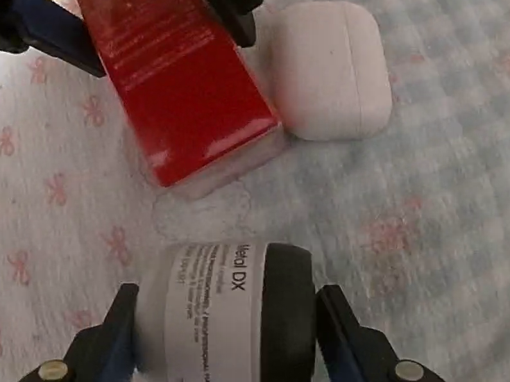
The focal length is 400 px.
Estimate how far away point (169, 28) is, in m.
0.110
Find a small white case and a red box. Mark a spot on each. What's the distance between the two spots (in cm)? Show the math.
Small white case: pixel (331, 86), depth ≈ 12.7 cm
Red box: pixel (195, 109), depth ≈ 10.8 cm
Offset in the image plane ≈ 4.6 cm
Depth offset = 12.7 − 10.8 = 1.9 cm
Total distance = √(offset in the image plane² + depth offset²) = √(4.6² + 1.9²) = 5.0 cm
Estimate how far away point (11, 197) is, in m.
0.148
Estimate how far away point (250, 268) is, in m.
0.098
